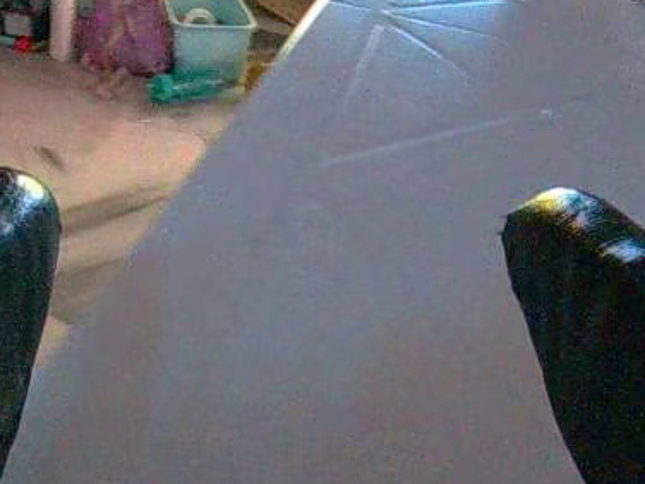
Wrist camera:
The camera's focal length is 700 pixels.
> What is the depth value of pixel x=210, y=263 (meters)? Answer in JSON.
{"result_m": 0.181}
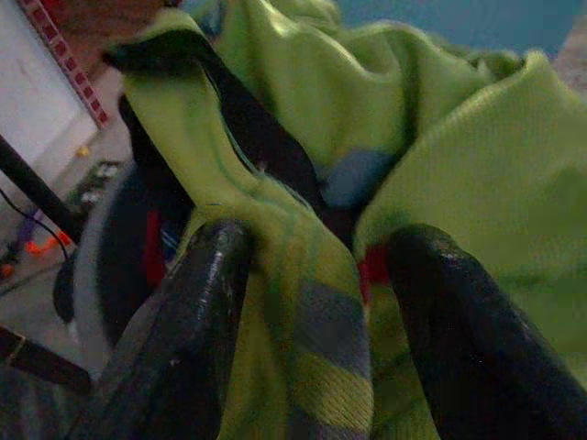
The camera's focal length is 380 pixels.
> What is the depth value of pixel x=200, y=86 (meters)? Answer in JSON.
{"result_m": 0.136}
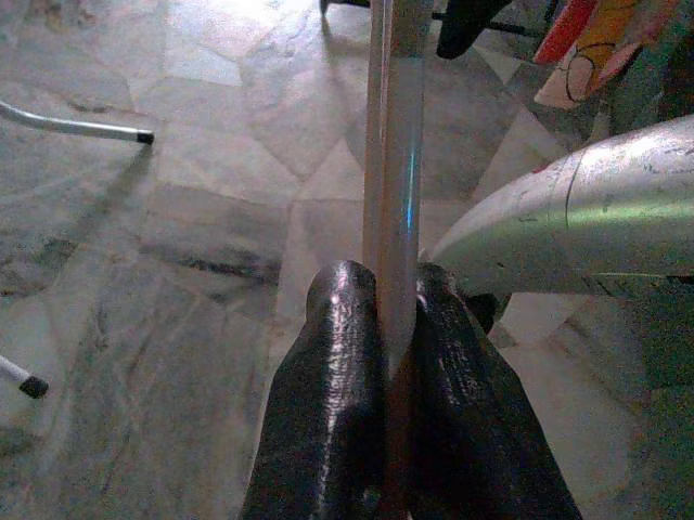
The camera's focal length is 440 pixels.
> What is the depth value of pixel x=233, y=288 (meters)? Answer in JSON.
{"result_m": 0.794}
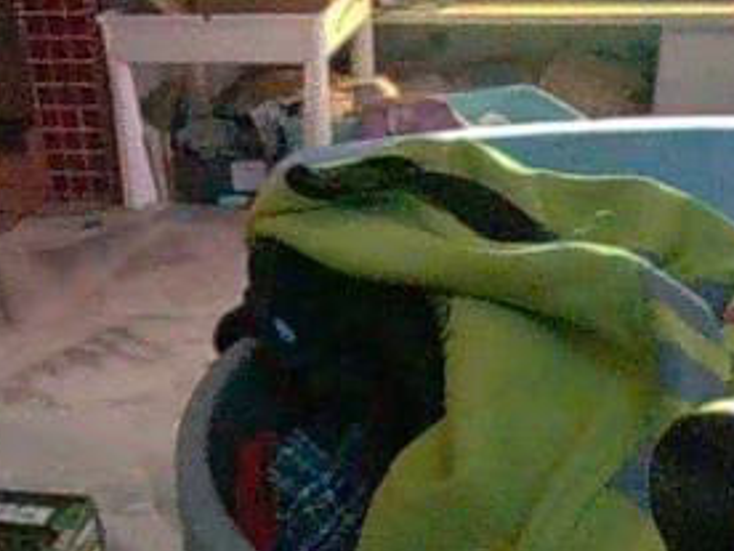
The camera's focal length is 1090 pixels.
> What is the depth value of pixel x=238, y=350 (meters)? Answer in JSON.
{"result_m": 0.531}
